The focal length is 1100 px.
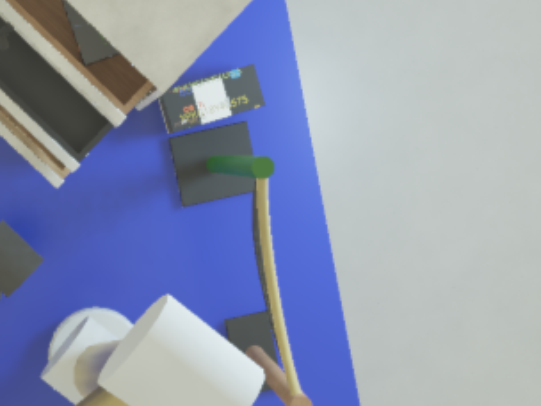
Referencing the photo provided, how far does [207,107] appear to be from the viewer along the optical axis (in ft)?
5.073

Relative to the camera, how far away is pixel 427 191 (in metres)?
2.383

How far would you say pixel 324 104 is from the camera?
7.667 feet

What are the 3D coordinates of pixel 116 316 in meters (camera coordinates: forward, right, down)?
(1.582, -0.221, 0.164)

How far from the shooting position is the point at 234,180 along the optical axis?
5.318 ft

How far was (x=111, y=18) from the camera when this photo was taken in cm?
115.3

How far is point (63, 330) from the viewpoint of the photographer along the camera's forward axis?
1.567m

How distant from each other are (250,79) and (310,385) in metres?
0.468

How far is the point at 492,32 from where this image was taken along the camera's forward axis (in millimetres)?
2390

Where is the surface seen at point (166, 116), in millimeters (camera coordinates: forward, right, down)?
(1563, -147, -122)

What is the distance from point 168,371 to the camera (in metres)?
0.980

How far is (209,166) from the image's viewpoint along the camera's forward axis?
5.193 ft

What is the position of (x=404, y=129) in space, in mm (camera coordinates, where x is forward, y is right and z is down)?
(2368, 272, -151)
